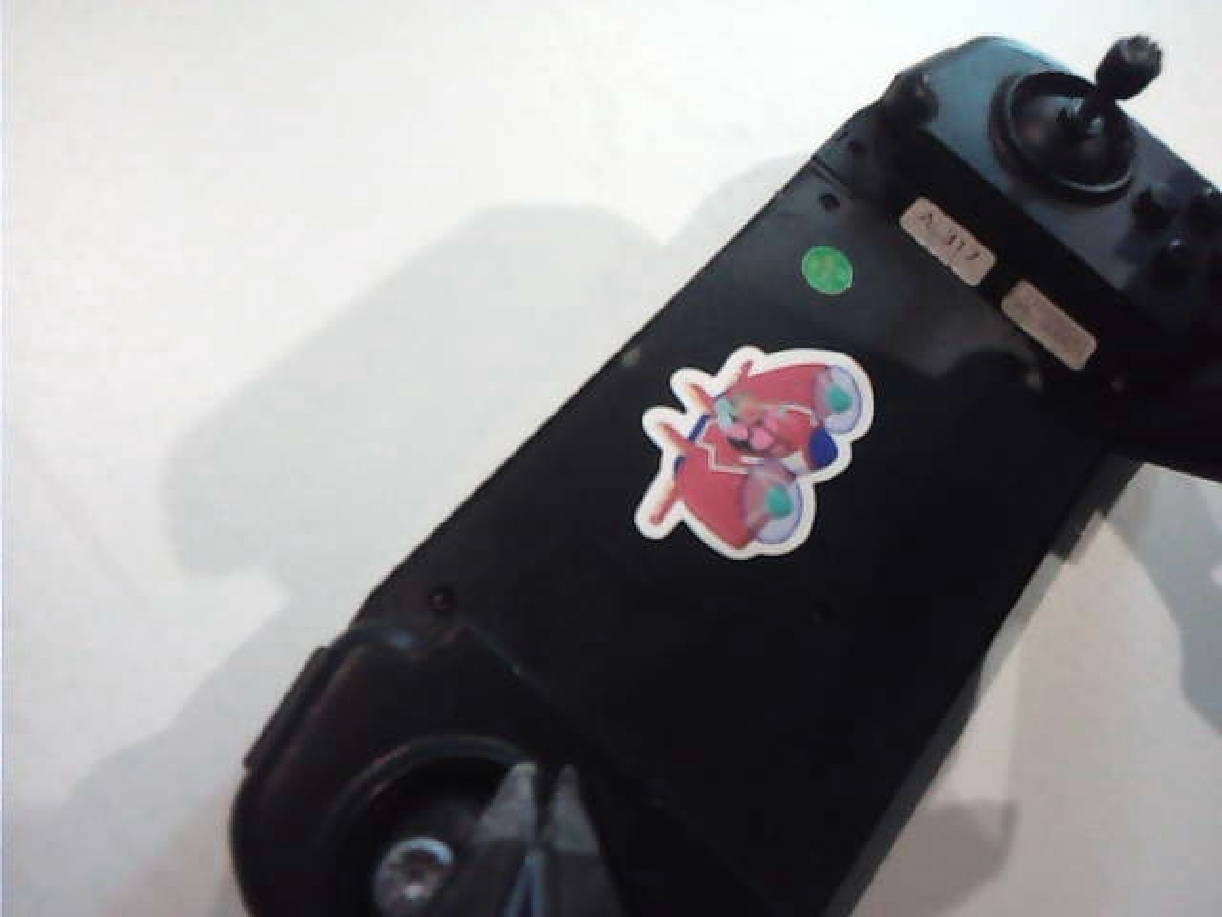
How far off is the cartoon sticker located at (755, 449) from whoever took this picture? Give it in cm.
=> 14.8 cm
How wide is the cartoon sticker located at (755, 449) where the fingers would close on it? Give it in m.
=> 0.035 m
